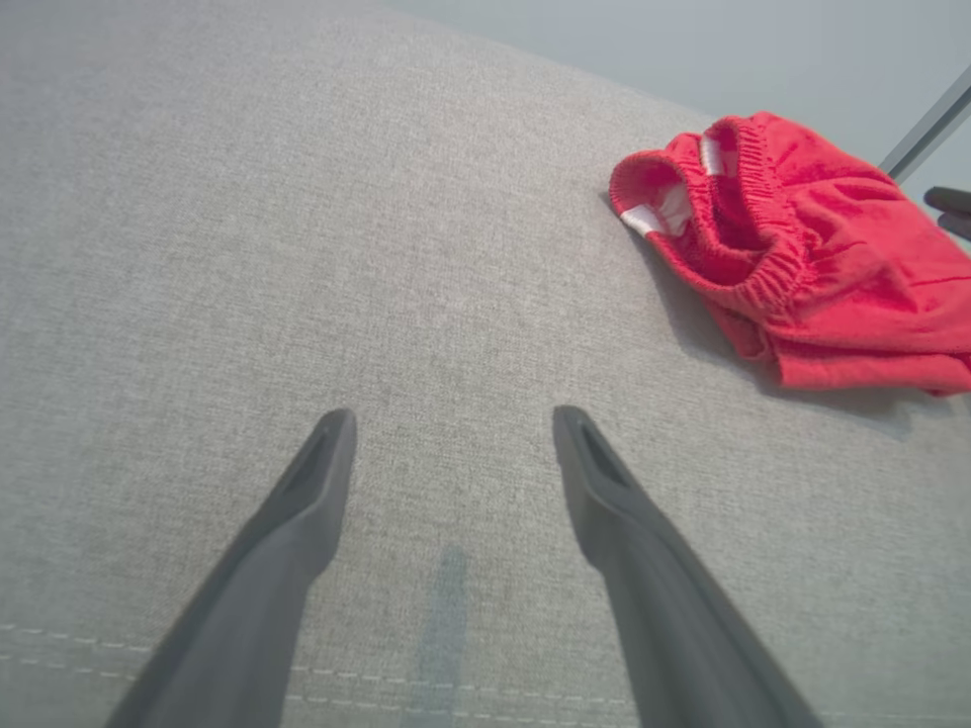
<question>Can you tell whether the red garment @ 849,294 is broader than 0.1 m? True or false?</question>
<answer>True.</answer>
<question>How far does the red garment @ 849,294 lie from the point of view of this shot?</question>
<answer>Approximately 18.9 cm.</answer>
